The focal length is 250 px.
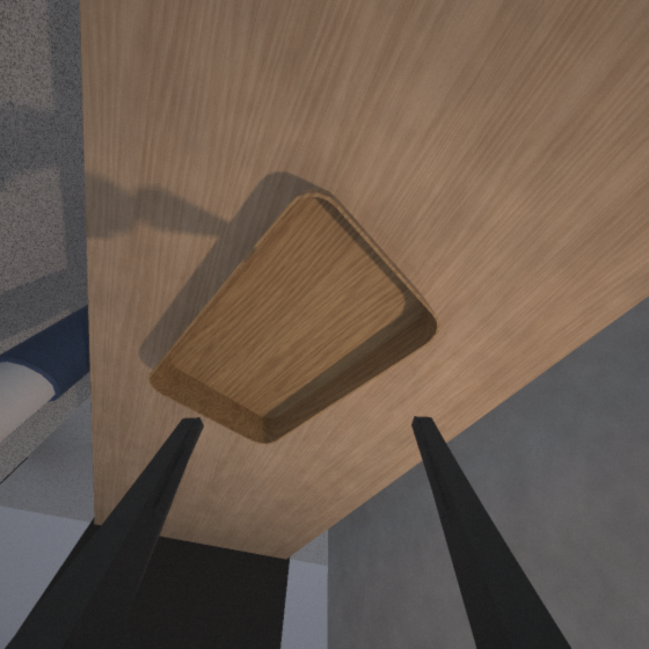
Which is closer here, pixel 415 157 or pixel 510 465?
pixel 415 157

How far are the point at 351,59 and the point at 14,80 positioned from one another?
549 millimetres

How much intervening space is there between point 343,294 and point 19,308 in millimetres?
716

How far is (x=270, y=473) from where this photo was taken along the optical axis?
515 millimetres

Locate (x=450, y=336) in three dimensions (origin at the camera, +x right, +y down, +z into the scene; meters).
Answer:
(0.162, 0.016, 0.316)

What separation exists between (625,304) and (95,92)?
1.847ft

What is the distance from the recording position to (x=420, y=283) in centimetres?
27.8

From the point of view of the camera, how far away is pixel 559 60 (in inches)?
7.11

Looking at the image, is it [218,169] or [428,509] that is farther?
[428,509]

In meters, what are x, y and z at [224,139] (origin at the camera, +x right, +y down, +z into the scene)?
(-0.086, -0.158, 0.210)

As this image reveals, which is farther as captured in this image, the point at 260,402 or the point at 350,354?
the point at 260,402

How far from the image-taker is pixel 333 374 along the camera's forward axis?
353 mm

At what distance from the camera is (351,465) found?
49.1 cm

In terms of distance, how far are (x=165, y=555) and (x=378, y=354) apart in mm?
905

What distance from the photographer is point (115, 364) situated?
0.355 meters

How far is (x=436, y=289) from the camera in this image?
281 mm

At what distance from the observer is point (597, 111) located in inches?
7.69

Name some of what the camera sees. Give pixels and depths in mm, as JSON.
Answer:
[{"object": "tray", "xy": [297, 326], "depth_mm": 309}]
